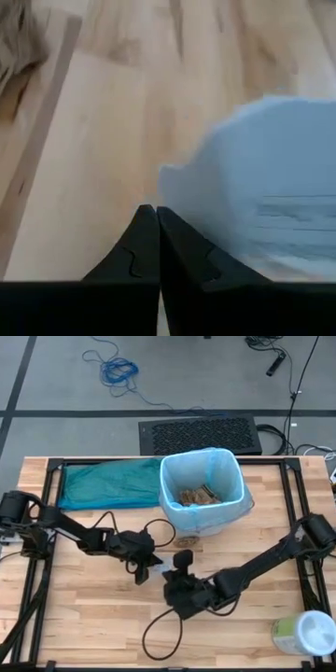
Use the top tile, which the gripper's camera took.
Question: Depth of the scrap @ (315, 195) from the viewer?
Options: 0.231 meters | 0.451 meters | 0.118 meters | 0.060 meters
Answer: 0.118 meters

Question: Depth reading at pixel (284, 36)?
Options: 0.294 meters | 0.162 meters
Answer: 0.294 meters

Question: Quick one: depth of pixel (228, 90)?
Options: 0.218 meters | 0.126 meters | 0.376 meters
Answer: 0.218 meters

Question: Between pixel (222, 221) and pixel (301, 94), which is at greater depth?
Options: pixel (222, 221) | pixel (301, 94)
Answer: pixel (301, 94)

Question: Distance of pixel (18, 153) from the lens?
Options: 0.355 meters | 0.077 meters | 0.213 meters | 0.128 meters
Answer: 0.128 meters

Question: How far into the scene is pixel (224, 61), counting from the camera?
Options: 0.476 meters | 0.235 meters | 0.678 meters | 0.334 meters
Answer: 0.235 meters

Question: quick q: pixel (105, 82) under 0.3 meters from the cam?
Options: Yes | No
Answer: Yes

